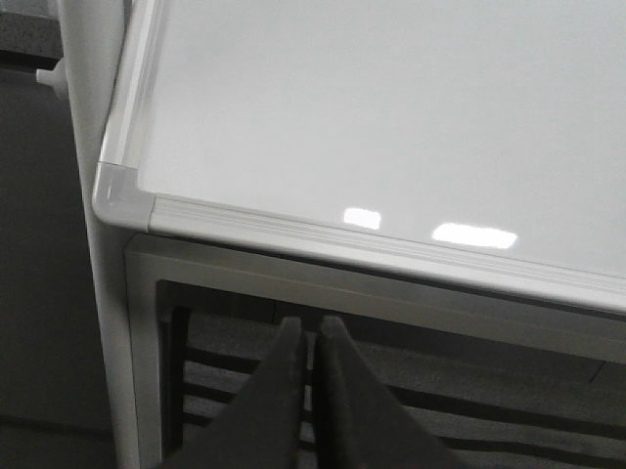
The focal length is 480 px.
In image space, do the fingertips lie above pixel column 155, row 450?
yes
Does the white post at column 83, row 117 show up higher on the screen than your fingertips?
yes
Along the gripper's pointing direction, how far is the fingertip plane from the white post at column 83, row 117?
145 millimetres
